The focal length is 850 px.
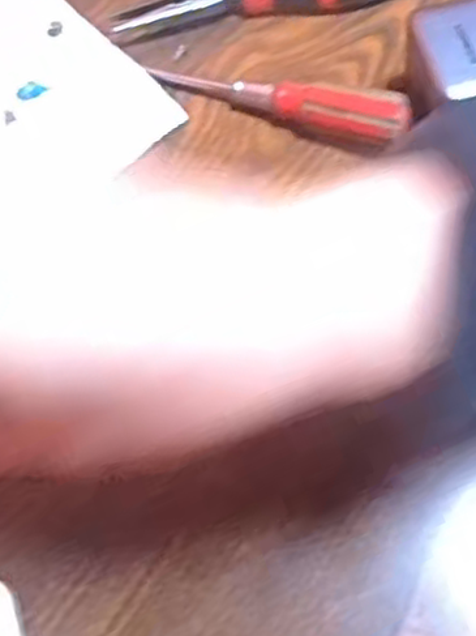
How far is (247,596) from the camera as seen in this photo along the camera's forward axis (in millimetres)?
329

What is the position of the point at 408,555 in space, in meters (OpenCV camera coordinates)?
(0.063, 0.084, 0.320)

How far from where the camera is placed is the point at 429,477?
324mm

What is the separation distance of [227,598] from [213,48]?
0.24 meters

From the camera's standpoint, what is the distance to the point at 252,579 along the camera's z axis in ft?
1.08

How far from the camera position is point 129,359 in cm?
19.9

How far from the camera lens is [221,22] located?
1.334 feet

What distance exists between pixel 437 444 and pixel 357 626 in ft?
0.22

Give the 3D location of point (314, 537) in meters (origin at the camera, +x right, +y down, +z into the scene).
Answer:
(0.030, 0.078, 0.329)

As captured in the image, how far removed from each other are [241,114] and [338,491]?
0.17 metres

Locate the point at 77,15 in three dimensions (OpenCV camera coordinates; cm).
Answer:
(-7.9, -14.9, 41.4)

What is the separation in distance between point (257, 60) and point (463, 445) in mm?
203

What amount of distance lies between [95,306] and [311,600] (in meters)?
0.17

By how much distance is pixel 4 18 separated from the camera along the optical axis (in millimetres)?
421

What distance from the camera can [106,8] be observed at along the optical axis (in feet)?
1.36

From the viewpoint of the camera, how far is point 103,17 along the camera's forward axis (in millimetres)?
409

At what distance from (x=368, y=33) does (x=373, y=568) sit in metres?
0.24

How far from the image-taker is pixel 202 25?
1.331 ft
